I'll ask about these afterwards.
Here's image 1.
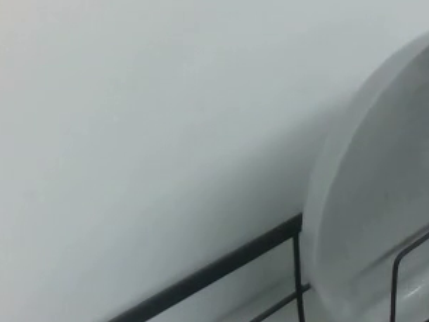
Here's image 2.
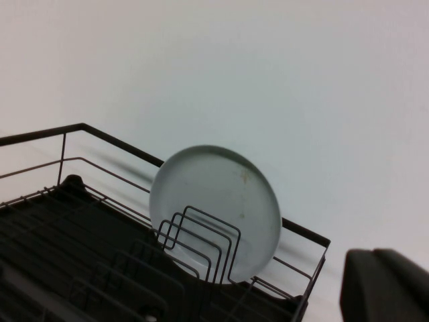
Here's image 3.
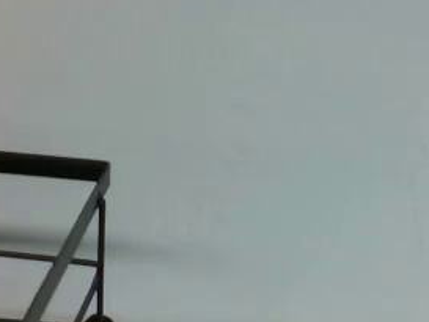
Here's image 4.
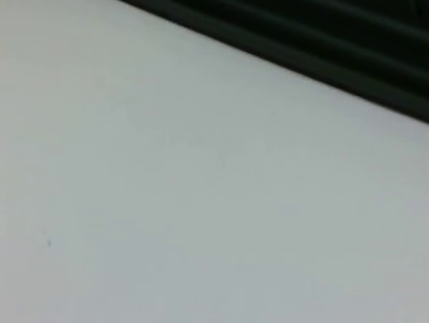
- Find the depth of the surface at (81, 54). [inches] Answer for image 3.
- Approximately 22.4 in
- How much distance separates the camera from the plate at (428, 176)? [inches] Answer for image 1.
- Approximately 19.0 in
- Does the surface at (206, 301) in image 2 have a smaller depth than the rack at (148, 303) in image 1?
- Nope
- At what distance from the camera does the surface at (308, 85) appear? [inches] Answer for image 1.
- Approximately 20.7 in
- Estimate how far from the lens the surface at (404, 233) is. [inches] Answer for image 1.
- Approximately 19.2 in
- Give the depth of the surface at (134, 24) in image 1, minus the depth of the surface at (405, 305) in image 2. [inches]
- 13.7 in
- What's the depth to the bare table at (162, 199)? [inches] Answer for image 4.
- Approximately 14.5 in
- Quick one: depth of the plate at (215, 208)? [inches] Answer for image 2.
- Approximately 21.9 in
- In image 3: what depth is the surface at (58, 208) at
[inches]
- Approximately 23.4 in
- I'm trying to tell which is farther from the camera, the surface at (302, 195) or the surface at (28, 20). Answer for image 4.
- The surface at (28, 20)
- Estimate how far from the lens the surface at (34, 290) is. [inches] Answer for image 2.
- Approximately 12.3 in
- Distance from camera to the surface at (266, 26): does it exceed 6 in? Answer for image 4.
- Yep
